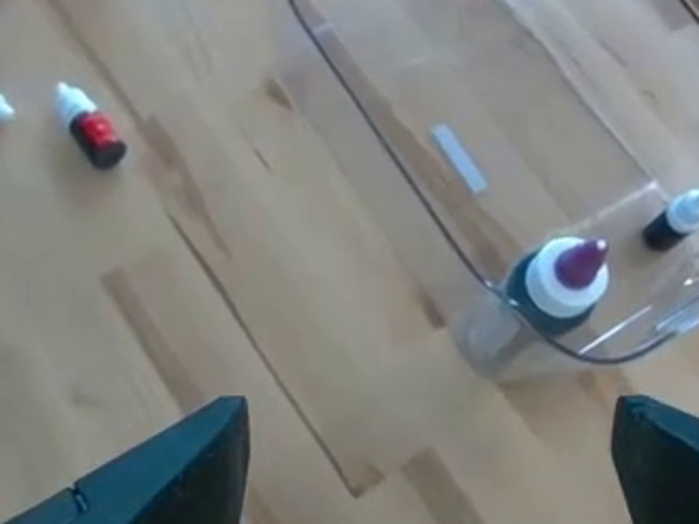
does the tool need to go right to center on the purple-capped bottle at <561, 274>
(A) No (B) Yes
B
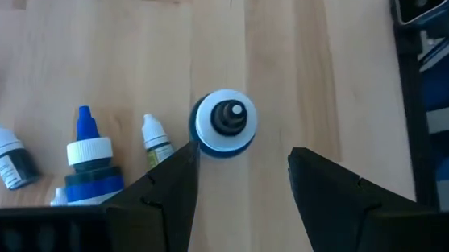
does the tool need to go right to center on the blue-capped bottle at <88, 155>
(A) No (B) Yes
A
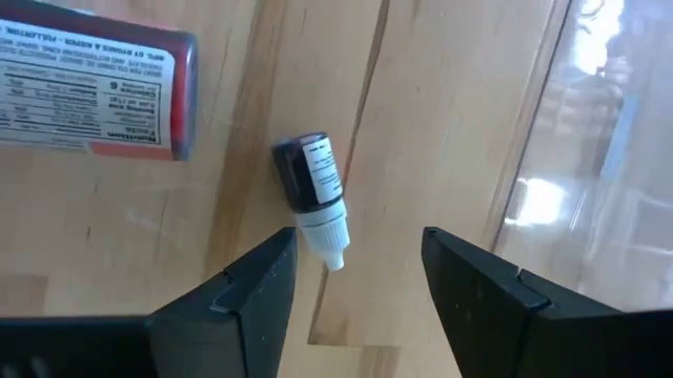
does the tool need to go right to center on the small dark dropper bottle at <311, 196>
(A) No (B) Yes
A
